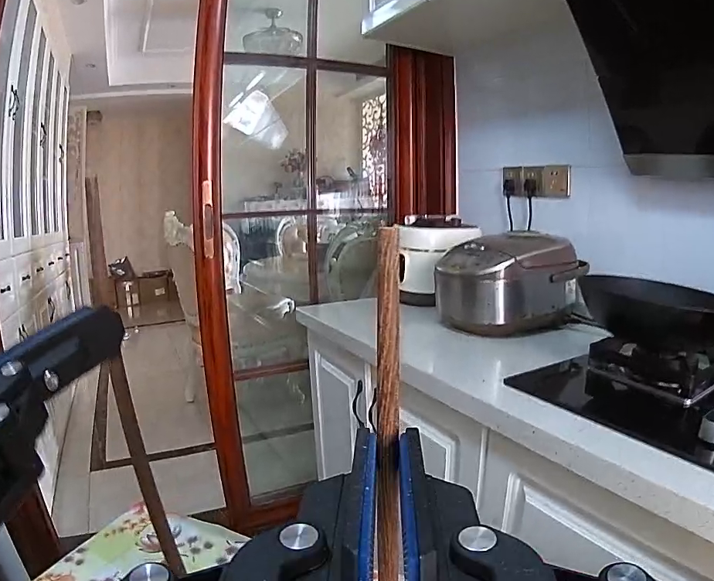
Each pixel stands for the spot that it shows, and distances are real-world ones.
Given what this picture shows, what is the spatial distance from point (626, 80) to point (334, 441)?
45.21 inches

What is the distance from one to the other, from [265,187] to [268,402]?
698mm

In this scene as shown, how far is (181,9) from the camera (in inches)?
124.49

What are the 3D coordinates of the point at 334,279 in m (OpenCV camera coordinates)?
(-0.075, -0.037, 1.621)

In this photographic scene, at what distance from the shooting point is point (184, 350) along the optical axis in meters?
3.741

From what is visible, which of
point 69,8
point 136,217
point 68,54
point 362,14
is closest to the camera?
point 362,14

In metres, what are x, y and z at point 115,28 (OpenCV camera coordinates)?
(-1.957, -2.132, 3.067)

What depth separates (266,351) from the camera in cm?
152.2

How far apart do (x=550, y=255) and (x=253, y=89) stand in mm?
1009

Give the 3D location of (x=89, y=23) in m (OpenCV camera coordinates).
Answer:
(-1.859, -1.864, 2.537)

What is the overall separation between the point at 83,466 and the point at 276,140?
5.677ft

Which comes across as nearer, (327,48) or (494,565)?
(494,565)

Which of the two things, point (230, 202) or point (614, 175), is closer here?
point (614, 175)

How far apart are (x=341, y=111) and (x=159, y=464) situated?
67.35 inches

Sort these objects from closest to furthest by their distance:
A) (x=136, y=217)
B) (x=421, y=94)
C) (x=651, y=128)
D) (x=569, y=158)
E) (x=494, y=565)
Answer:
(x=494, y=565)
(x=651, y=128)
(x=569, y=158)
(x=421, y=94)
(x=136, y=217)

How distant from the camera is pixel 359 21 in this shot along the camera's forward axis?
148.8 centimetres

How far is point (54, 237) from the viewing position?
2539 millimetres

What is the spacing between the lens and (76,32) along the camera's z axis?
259.6 centimetres

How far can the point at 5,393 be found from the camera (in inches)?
3.88

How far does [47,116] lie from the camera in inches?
88.34

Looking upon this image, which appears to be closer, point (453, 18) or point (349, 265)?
point (453, 18)

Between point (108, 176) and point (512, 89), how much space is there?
16.786 ft

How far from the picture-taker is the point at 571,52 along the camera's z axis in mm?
1089
